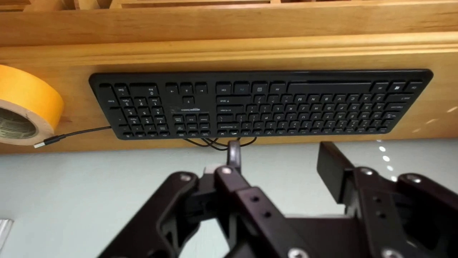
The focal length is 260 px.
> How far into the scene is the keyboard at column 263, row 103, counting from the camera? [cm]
The keyboard at column 263, row 103 sits about 37.6cm away.
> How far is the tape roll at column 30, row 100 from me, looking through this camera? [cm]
That's 32.7cm.
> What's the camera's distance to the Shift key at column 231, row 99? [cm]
It's 36.3cm away.
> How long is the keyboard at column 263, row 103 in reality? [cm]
About 44.9cm.
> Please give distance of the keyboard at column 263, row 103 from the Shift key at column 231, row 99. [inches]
Approximately 1.9in.
